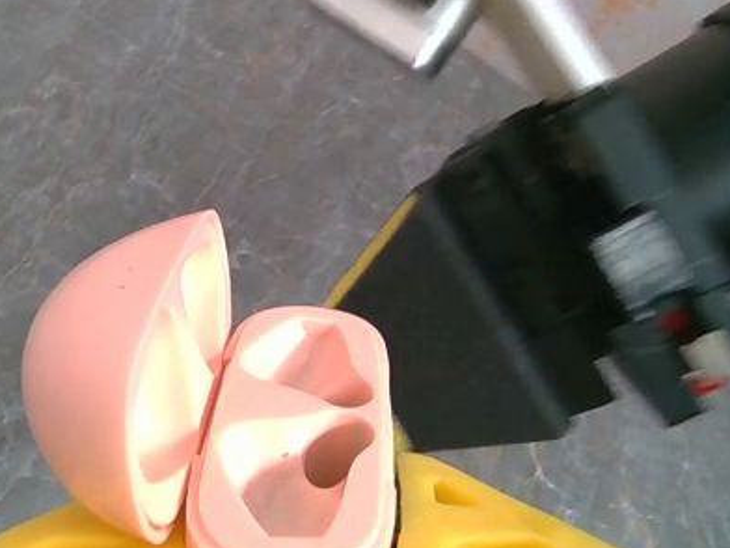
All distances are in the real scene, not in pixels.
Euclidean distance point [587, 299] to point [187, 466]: 11 centimeters
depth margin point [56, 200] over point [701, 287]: 22 centimeters
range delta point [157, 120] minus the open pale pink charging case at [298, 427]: 35 centimeters
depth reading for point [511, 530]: 7 centimeters
